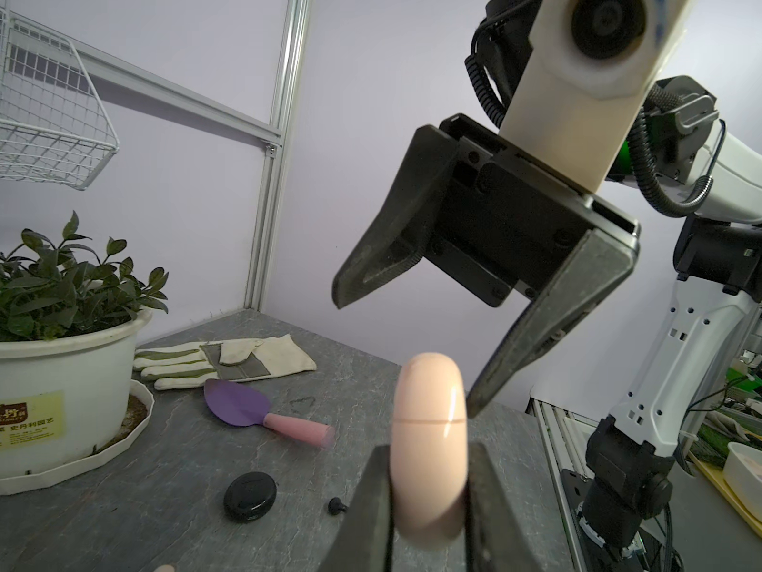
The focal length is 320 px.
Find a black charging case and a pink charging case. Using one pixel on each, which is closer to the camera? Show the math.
Black charging case: pixel (249, 495), depth: about 33.1 cm
Pink charging case: pixel (429, 441), depth: about 7.7 cm
Compare the depths: 7.7 < 33.1
Closer to the camera: pink charging case
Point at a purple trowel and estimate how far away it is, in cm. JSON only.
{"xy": [235, 403], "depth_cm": 45.9}
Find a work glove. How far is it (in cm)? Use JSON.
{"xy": [225, 361], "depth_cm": 54.1}
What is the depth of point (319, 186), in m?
0.769
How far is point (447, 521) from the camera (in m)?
0.075
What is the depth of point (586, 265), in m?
0.114
